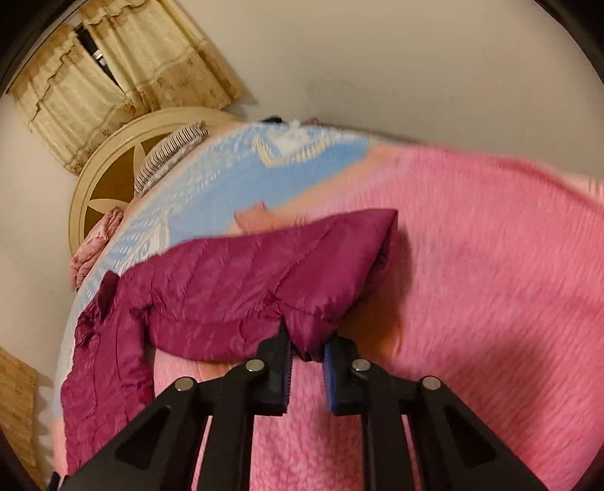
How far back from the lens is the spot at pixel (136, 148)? about 118.0 centimetres
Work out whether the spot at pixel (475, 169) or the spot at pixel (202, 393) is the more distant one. the spot at pixel (475, 169)
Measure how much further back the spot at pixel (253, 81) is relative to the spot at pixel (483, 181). about 117.5 centimetres
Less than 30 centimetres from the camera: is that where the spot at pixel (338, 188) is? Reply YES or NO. YES
